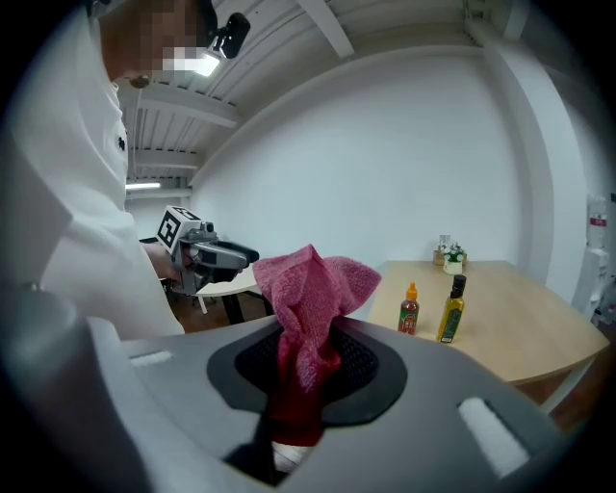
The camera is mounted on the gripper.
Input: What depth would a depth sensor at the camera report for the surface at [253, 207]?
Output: Depth: 1.82 m.
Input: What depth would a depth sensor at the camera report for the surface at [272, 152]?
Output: Depth: 1.49 m.
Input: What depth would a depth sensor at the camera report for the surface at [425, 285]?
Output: Depth: 0.60 m.
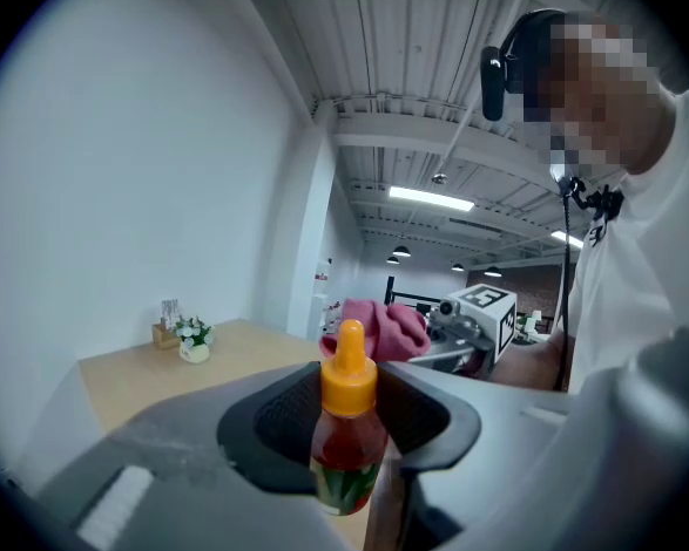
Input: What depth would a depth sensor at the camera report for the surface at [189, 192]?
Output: Depth: 0.61 m.
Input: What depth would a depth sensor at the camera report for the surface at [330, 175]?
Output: Depth: 1.70 m.
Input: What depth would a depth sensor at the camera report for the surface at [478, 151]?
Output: Depth: 1.24 m.
